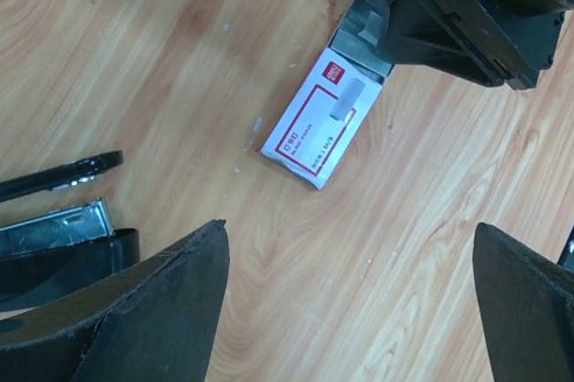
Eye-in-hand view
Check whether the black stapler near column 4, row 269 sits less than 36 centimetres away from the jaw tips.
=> yes
